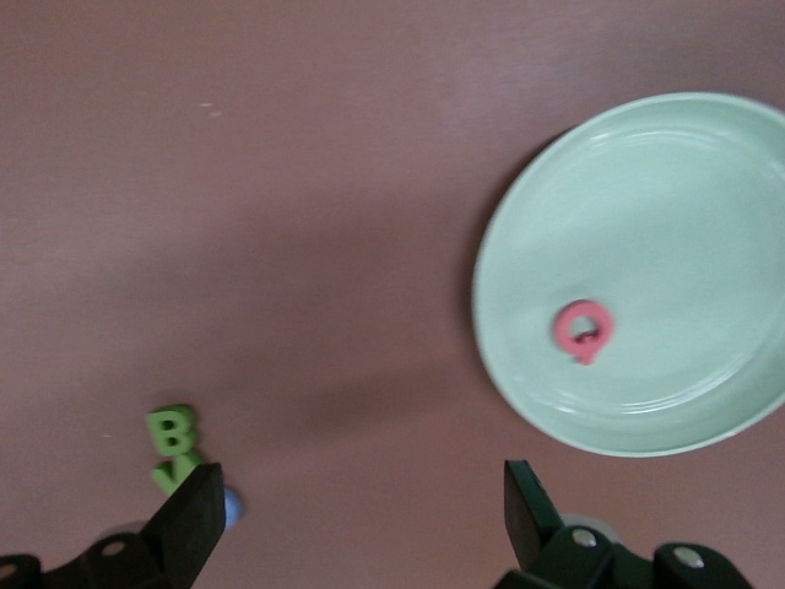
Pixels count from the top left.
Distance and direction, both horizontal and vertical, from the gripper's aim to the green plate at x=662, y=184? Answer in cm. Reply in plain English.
Needs 15.8 centimeters to the right and 10.9 centimeters up to point at the green plate at x=662, y=184.
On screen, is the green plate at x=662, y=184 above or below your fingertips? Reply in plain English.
In the picture, the green plate at x=662, y=184 is above the fingertips.
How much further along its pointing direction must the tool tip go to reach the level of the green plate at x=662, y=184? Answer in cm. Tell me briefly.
Estimated 10.5 centimeters.
